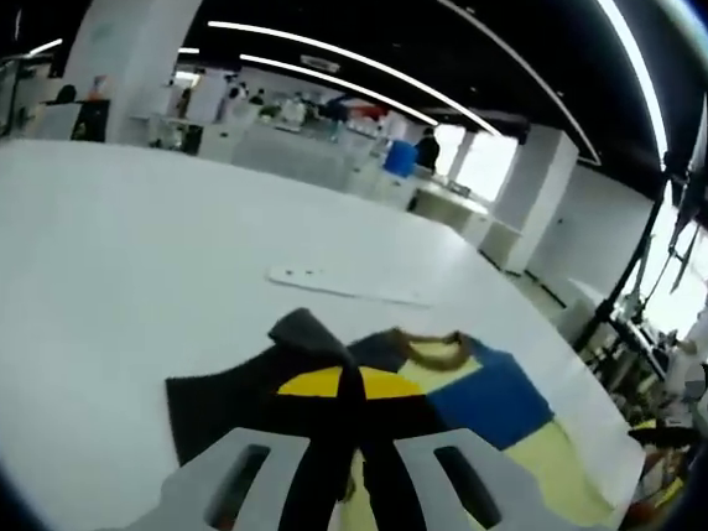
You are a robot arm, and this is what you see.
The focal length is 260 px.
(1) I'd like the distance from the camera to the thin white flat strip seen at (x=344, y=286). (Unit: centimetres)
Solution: 40.3 centimeters.
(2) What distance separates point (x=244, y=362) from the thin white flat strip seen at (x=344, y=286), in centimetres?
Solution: 20.7 centimeters.
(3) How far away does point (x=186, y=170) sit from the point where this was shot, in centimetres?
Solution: 61.0 centimeters.
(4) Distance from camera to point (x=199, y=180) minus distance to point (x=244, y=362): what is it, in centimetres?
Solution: 35.1 centimeters.
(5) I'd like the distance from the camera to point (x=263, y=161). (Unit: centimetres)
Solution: 95.4 centimeters.
